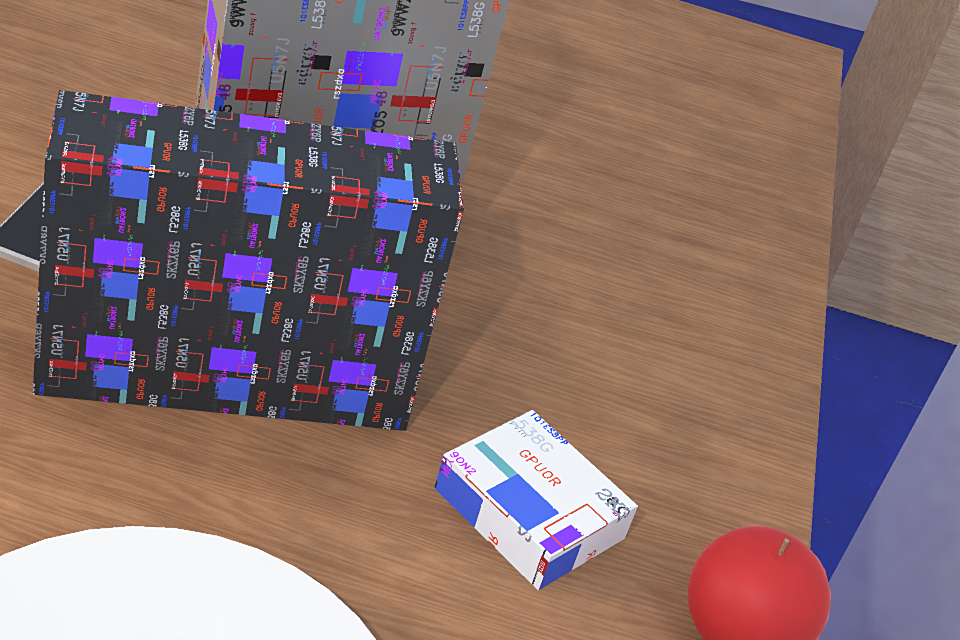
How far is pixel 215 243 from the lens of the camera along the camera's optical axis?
2.706 ft

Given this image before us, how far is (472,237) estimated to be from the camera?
107.6 centimetres

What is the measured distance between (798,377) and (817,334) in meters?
0.051

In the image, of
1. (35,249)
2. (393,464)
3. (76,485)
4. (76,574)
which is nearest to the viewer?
(76,574)

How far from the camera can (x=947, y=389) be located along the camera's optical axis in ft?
5.084

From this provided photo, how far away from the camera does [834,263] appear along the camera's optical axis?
2.311 m

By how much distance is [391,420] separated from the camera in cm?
91.8

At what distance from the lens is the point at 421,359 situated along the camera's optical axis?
889 millimetres

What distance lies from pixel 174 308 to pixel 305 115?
0.152 m

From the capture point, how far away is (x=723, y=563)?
0.820 metres

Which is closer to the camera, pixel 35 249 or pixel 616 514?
pixel 616 514

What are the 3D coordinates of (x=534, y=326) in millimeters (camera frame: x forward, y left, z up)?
(1021, -34, -4)

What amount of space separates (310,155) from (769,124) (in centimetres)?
54.4

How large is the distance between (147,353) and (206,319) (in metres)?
0.040

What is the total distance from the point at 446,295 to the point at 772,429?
0.717ft

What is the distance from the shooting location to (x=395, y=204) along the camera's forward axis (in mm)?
817

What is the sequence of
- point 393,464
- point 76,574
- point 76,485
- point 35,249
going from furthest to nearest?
1. point 35,249
2. point 393,464
3. point 76,485
4. point 76,574

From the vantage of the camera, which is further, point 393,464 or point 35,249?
point 35,249

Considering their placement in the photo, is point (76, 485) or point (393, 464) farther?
point (393, 464)

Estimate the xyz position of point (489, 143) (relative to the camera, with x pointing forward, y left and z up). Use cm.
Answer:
(116.5, -0.7, 12.6)

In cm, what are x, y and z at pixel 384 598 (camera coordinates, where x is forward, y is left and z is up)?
(83.0, 4.9, -14.2)

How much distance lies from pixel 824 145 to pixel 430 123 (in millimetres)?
424

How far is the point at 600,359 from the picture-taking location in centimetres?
101.0
